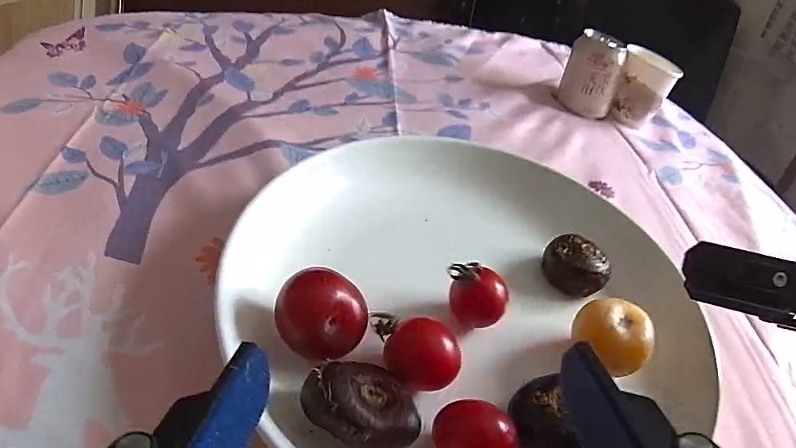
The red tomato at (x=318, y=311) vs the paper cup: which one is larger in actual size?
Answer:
the paper cup
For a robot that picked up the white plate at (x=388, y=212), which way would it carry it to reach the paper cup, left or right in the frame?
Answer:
right
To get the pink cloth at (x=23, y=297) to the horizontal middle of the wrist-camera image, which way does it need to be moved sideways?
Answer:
right
